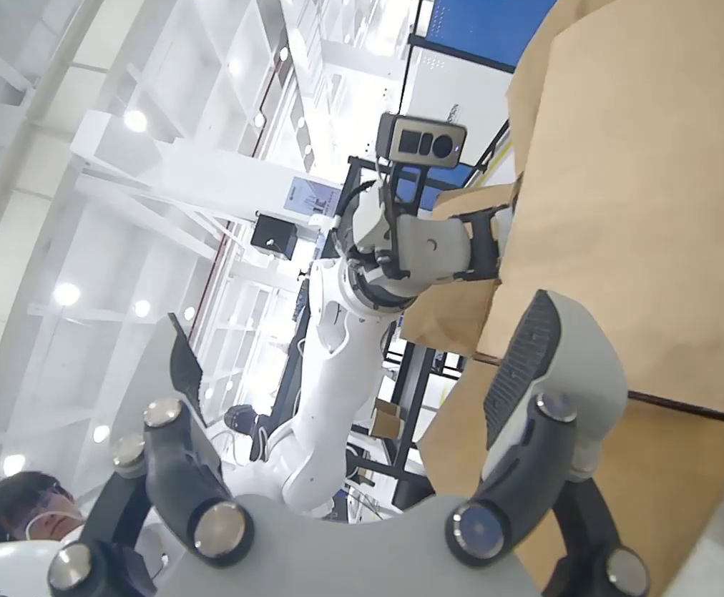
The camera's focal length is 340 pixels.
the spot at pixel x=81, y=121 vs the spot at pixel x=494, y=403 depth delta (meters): 2.566
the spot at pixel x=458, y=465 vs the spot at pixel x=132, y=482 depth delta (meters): 0.222
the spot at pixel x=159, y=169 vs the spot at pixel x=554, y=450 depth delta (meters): 3.193
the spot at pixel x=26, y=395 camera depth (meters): 2.996
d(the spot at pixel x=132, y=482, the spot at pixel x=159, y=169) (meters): 3.945
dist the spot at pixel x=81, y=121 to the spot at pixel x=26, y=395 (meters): 2.434
